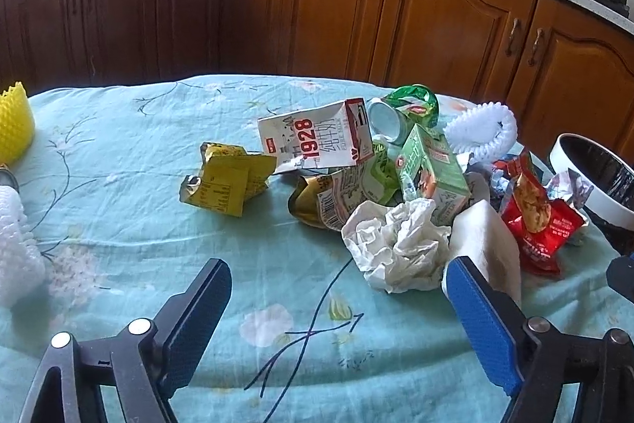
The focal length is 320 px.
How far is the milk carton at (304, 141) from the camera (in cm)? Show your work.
Actual size: about 9.1 cm
Opposite edges: (263, 150), (370, 128)
Size in the image = sqrt((370 - 263)^2 + (150 - 128)^2) = 109 px
Depth = focal length * actual size / size in the image = 320 * 9.1 / 109 = 26.7 cm
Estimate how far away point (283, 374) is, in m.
0.142
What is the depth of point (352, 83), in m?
0.474
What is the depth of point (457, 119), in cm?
32.1
